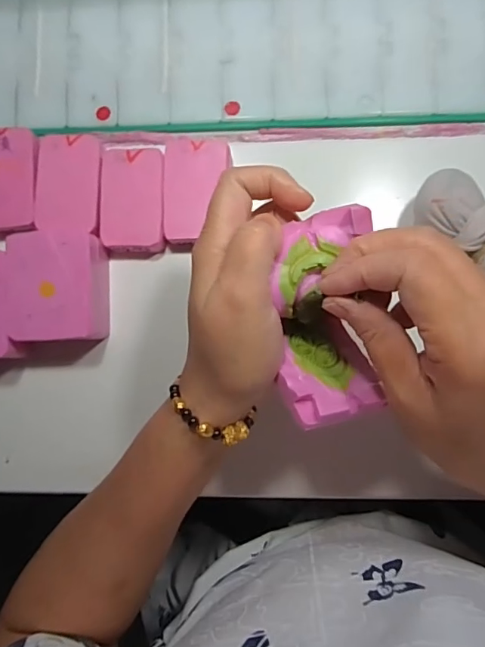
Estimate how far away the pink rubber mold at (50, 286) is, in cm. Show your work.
Edge pixels: (55, 230), (55, 341)
Physical size ≈ 7.6 cm
Apparent size = 341 - 230 = 111 px
Focal length ≈ 470 px
Depth = focal length × physical size / apparent size = 470 × 7.6 / 111 = 32.2 cm
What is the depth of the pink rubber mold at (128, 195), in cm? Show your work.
Edge pixels: (132, 149), (132, 256)
Physical size ≈ 7.6 cm
Apparent size = 256 - 149 = 107 px
Depth = focal length × physical size / apparent size = 470 × 7.6 / 107 = 33.4 cm
